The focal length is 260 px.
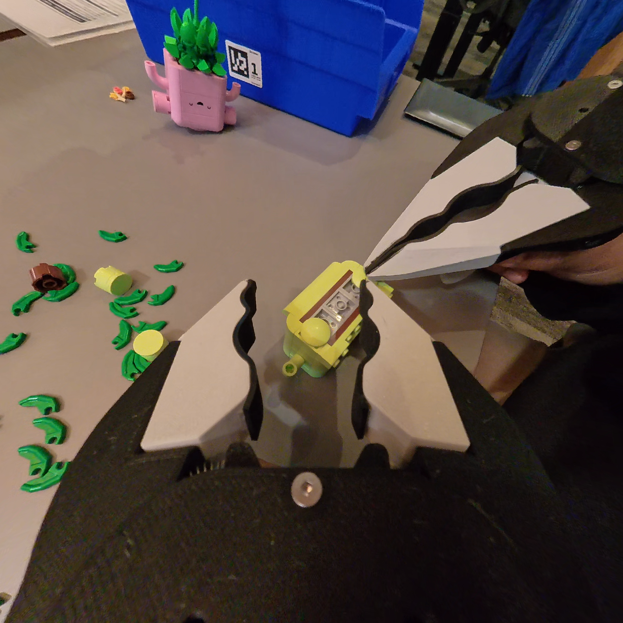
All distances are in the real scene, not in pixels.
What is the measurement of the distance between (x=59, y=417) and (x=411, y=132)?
16.63 inches

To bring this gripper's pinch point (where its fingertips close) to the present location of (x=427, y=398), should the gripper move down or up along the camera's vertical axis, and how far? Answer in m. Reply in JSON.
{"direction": "down", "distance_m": 0.039}

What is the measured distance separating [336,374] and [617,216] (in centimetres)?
15.5

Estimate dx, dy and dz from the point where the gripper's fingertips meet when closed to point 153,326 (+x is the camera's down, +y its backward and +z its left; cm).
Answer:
(2.4, -1.4, 10.0)

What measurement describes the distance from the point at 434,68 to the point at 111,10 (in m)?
1.437

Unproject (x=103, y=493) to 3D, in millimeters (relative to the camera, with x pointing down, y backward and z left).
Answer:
(37, -53, 42)

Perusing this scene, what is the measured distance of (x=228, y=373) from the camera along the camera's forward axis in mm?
80

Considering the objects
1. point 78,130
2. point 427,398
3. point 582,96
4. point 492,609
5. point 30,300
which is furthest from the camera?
point 78,130

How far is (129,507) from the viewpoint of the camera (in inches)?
2.00

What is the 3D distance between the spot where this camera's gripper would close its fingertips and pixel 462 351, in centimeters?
12.7

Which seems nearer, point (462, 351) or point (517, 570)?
point (517, 570)

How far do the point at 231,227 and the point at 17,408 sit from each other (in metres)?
0.170

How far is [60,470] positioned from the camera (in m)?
0.127

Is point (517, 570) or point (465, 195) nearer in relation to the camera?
point (517, 570)

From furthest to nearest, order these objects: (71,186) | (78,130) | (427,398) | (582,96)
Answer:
(78,130) > (71,186) > (582,96) > (427,398)

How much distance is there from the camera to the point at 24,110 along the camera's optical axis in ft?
0.801

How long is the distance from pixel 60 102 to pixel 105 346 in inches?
10.86

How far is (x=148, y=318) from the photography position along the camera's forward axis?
0.562 ft

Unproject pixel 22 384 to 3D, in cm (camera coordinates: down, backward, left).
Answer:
(4.0, -14.4, 15.9)

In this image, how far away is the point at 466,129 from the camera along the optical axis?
1.067 ft

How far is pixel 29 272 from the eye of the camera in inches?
6.83

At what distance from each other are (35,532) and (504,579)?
0.183 m

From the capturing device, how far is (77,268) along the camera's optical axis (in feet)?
0.591

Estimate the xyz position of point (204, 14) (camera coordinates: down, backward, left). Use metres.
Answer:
(-0.288, -0.253, 0.104)

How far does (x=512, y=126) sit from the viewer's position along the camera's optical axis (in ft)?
0.473

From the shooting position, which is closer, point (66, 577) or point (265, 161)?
point (66, 577)

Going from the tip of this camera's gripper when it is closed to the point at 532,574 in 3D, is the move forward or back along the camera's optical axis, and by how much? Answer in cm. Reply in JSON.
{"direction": "back", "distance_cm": 11.2}
